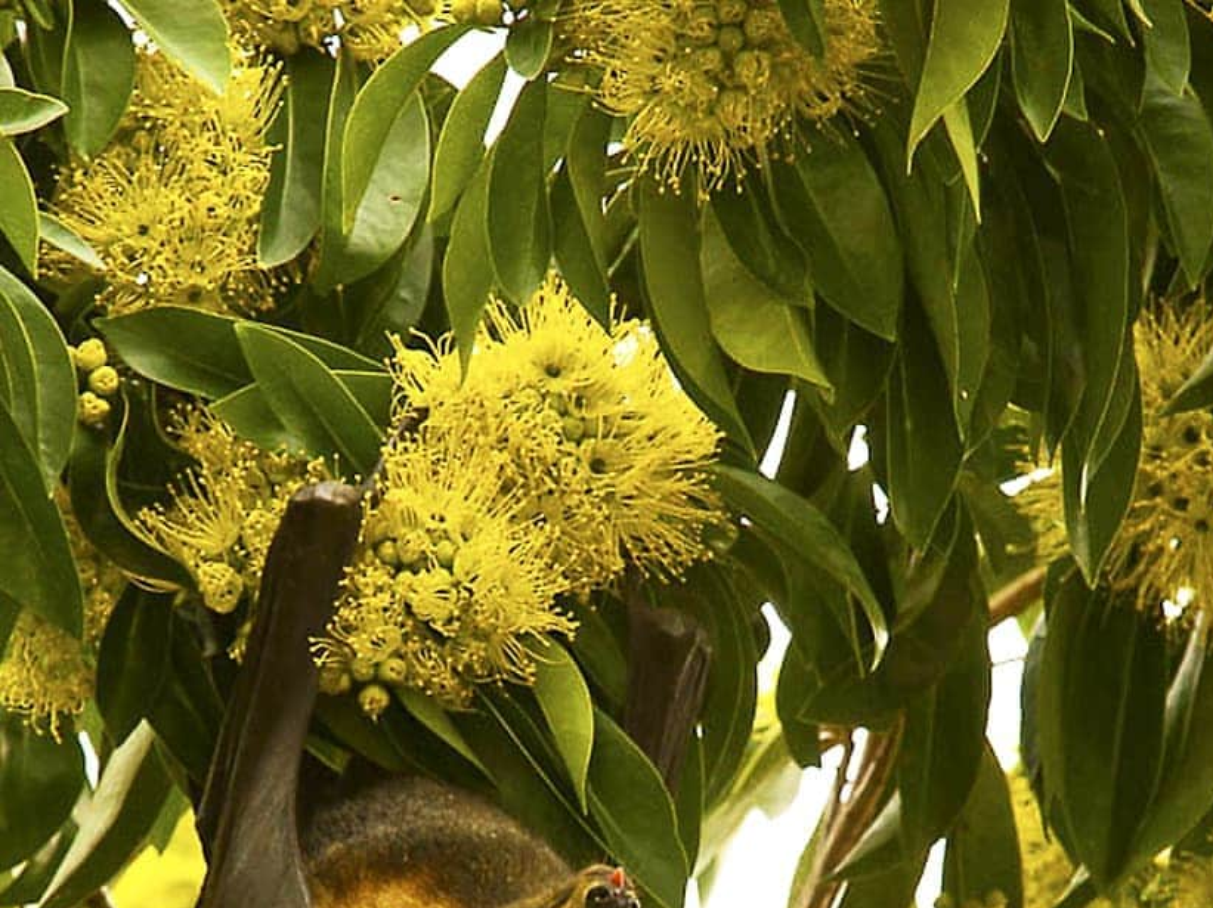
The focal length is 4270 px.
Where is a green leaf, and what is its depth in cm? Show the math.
Position in the image: (520, 198)
Endpoints: (517, 301), (526, 86)
Span in pixels = sqrt((526 - 517)^2 + (301 - 86)^2) = 215 px
Physical span ≈ 6.4 cm
Distance = focal length * physical span / span in pixels = 4270 * 6.4 / 215 = 127.1 cm
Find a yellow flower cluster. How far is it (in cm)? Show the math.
Position in the image: (516, 498)
Endpoints: (342, 690), (655, 344)
Span in pixels = sqrt((655 - 342)^2 + (690 - 344)^2) = 467 px
Physical span ≈ 13.1 cm
Distance = focal length * physical span / span in pixels = 4270 * 13.1 / 467 = 119.8 cm
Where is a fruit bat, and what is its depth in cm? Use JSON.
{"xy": [412, 882], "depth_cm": 119.4}
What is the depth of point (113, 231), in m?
1.253
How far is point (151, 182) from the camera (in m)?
1.261
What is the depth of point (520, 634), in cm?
120.0
